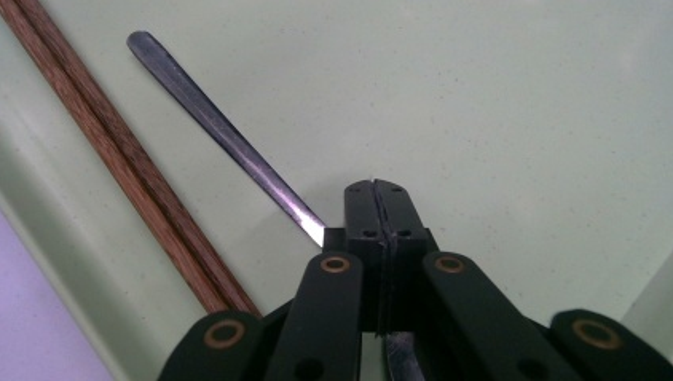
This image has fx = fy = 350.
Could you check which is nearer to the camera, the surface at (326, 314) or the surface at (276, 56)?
Between the surface at (276, 56) and the surface at (326, 314), the nearer to the camera turns out to be the surface at (326, 314).
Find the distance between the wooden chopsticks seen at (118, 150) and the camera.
The distance between the camera and the wooden chopsticks seen at (118, 150) comes out to 4.6 in.
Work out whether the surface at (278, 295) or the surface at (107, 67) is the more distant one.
Seen from the camera, of the surface at (278, 295) and the surface at (107, 67) the further one is the surface at (107, 67).
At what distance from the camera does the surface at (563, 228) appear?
The estimated depth of the surface at (563, 228) from the camera is 4.7 in.
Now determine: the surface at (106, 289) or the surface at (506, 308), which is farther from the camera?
Looking at the surface at (106, 289) and the surface at (506, 308), the one further back is the surface at (106, 289).
